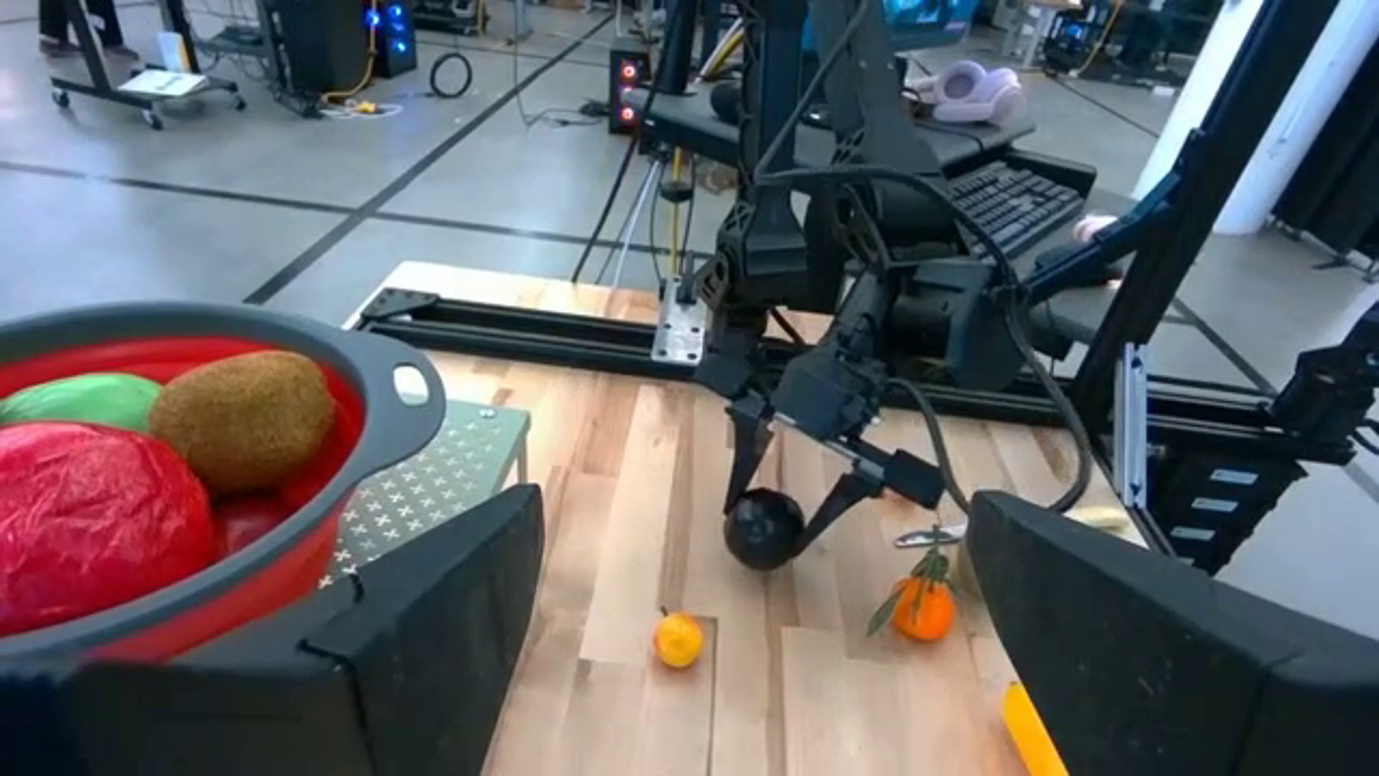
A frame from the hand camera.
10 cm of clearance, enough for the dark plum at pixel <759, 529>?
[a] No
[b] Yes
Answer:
[b] Yes
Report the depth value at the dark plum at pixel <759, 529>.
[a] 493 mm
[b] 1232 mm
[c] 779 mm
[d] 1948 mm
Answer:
[a] 493 mm
